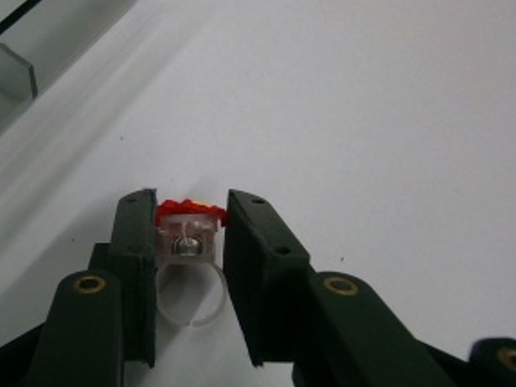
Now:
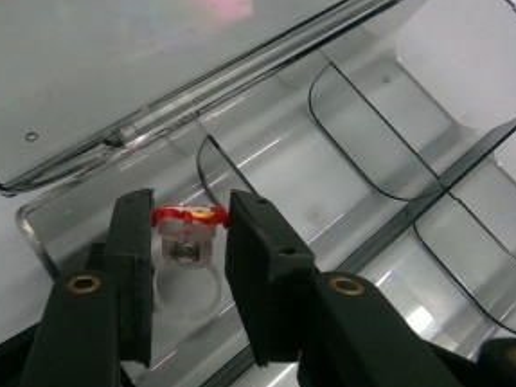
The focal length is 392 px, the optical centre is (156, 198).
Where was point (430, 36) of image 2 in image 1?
out of view
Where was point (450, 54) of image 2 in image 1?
out of view
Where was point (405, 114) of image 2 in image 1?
out of view
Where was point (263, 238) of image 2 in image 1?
on the gripper
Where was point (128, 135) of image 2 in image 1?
out of view
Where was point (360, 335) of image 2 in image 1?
on the gripper
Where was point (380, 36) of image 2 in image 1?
out of view
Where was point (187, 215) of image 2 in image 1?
moved
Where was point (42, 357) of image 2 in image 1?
on the gripper
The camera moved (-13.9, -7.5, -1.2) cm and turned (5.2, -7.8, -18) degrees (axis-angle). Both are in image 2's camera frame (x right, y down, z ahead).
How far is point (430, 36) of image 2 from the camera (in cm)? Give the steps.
Same point in image 1: out of view, so can't triangulate
Depth by eye ≈ 16.5 cm
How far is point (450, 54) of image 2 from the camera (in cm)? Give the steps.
Same point in image 1: out of view, so can't triangulate
Depth by eye ≈ 16.3 cm
